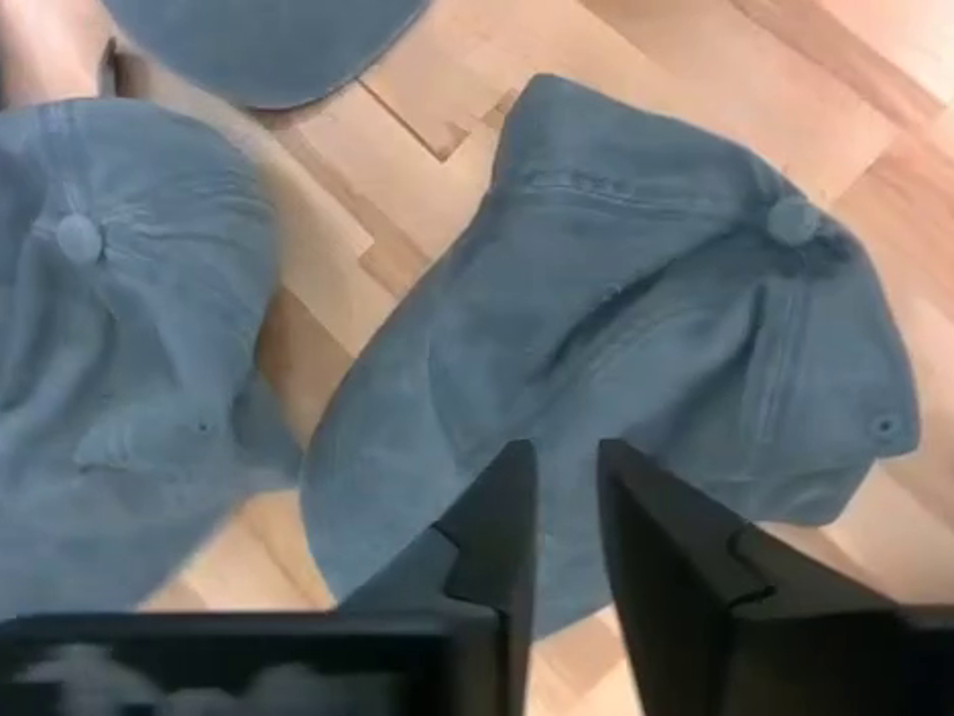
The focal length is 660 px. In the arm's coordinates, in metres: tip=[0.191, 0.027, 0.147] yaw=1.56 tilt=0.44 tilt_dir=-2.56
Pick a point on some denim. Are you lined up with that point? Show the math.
Denim: pixel (645, 308)
Spot straight below the gripper: (648, 411)
Offset right in the picture ≈ 0.000 m
Offset up in the picture ≈ 0.041 m
Picture right, in the arm's axes = (cos(yaw), sin(yaw)) = (cos(1.56), sin(1.56)) = (0.011, 1.000)
Picture up, in the arm's axes = (-sin(yaw), cos(yaw)) = (-1.000, 0.011)
Move = offset right · picture right + offset up · picture up = 0.000 · (0.011, 1.000) + 0.041 · (-1.000, 0.011) = (-0.041, 0.000) m
Target = tip + move = (0.191, 0.027) + (-0.041, 0.000) = (0.150, 0.027) m
Distance to move = √((-0.041)² + 0.000²) = 0.041 m
Lined up (within 0.02 m)? 0.041 ≥ 0.02, so no
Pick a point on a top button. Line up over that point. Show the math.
Top button: pixel (794, 214)
Spot straight below the gripper: (648, 411)
Offset right in the picture ≈ 0.055 m
Offset up in the picture ≈ 0.076 m
Picture right, in the arm's axes = (cos(yaw), sin(yaw)) = (cos(1.56), sin(1.56)) = (0.011, 1.000)
Picture up, in the arm's axes = (-sin(yaw), cos(yaw)) = (-1.000, 0.011)
Move = offset right · picture right + offset up · picture up = 0.055 · (0.011, 1.000) + 0.076 · (-1.000, 0.011) = (-0.075, 0.056) m
Target = tip + move = (0.191, 0.027) + (-0.075, 0.056) = (0.116, 0.083) m
Distance to move = √((-0.075)² + 0.056²) = 0.094 m
Lined up already (within 0.02 m)? 0.094 ≥ 0.02, so no
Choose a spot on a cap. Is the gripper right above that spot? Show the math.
Cap: pixel (269, 51)
Spot straight below the gripper: (648, 411)
Offset right in the picture ≈ -0.175 m
Offset up in the picture ≈ 0.166 m
Picture right, in the arm's axes = (cos(yaw), sin(yaw)) = (cos(1.56), sin(1.56)) = (0.011, 1.000)
Picture up, in the arm's axes = (-sin(yaw), cos(yaw)) = (-1.000, 0.011)
Move = offset right · picture right + offset up · picture up = -0.175 · (0.011, 1.000) + 0.166 · (-1.000, 0.011) = (-0.168, -0.173) m
Target = tip + move = (0.191, 0.027) + (-0.168, -0.173) = (0.023, -0.146) m
Distance to move = √((-0.168)² + (-0.173)²) = 0.241 m
Lined up (within 0.02 m)? 0.241 ≥ 0.02, so no
